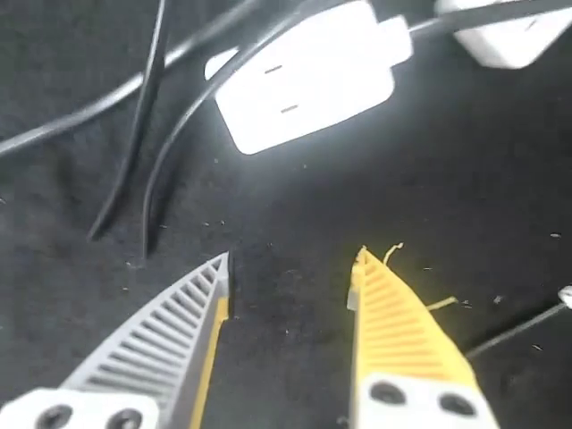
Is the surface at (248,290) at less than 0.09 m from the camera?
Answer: No.
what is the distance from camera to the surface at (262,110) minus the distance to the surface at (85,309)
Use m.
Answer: -0.053 m.
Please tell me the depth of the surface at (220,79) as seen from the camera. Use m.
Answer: 0.114 m.
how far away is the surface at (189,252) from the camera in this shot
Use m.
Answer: 0.161 m.
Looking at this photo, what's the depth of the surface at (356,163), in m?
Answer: 0.148 m.
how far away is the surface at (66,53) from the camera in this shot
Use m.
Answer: 0.134 m.
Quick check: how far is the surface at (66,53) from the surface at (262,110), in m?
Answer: 0.070 m.
